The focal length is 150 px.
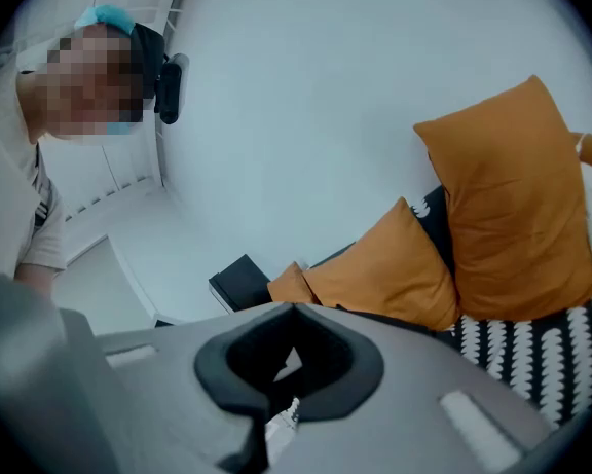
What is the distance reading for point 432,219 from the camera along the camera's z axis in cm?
36.0

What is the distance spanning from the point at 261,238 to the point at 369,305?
0.796 meters

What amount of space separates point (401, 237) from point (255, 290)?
117.6 cm

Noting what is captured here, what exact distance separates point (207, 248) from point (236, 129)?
5.116ft

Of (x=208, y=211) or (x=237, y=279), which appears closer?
(x=237, y=279)

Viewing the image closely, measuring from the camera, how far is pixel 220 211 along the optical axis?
3.978 feet

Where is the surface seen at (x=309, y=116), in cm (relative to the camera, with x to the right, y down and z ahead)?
(5.1, -43.4, 46.9)

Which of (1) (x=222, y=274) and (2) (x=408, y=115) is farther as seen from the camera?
(1) (x=222, y=274)

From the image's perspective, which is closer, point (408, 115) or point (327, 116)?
point (408, 115)

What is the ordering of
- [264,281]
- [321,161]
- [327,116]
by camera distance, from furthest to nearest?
1. [264,281]
2. [321,161]
3. [327,116]

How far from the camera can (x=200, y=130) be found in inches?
32.66

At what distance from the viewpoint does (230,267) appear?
4.053 ft

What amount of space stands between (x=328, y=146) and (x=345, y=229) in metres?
0.341

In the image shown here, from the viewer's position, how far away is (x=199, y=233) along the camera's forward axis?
1828mm

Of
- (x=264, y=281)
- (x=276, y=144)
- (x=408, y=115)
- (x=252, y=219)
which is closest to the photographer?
(x=408, y=115)

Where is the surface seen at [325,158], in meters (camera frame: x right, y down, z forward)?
(0.110, -0.290, 0.531)

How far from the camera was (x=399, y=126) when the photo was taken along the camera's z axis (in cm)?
34.2

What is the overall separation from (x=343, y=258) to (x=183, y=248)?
1915 mm

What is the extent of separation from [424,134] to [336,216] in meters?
0.427

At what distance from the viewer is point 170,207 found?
1758 millimetres

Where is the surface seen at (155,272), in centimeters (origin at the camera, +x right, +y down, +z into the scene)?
(-159.4, 43.2, 139.5)

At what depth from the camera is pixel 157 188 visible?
1.743 meters

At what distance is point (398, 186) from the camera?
0.438 metres
